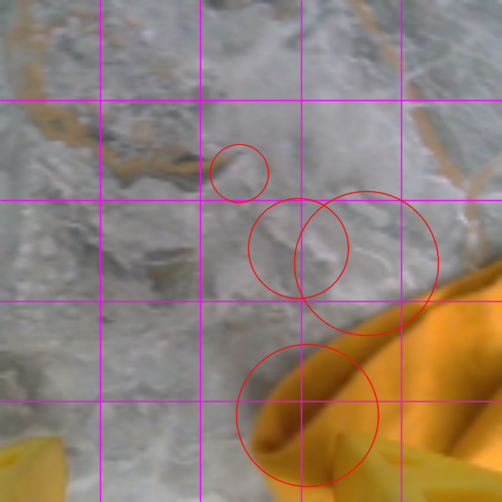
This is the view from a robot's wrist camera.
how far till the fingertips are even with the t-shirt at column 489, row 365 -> 0.8 inches.
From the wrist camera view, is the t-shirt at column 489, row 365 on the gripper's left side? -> No.
